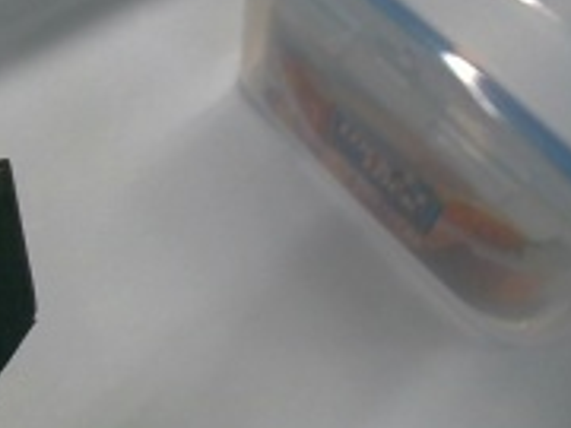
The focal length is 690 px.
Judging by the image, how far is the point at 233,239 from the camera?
0.17 meters

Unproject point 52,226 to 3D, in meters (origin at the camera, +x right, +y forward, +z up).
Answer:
(-0.057, 0.170, -0.003)

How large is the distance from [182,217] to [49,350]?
1.78 inches

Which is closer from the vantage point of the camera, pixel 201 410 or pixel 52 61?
pixel 201 410

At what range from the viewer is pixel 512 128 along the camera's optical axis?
0.12 meters

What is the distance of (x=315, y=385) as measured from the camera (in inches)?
6.26

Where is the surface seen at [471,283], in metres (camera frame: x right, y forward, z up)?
(0.045, 0.167, -0.017)

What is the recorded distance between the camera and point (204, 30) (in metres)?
0.21

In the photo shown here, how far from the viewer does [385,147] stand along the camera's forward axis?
159mm

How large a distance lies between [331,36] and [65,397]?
0.317 feet

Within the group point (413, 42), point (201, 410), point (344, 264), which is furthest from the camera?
point (344, 264)

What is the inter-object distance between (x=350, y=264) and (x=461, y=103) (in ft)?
0.21

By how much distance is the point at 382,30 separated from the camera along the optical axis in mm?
130

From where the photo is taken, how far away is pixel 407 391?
0.16 m

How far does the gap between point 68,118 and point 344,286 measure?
0.284 ft

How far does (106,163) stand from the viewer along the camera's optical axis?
0.595 ft

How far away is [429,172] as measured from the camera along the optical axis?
15.0 centimetres

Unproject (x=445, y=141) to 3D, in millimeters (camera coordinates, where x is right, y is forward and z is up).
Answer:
(32, 137, 15)

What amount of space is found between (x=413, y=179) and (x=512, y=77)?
41mm

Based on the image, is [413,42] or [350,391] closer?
[413,42]

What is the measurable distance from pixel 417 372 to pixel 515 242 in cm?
4.2

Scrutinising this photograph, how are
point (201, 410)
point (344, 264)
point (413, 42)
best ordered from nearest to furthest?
1. point (413, 42)
2. point (201, 410)
3. point (344, 264)
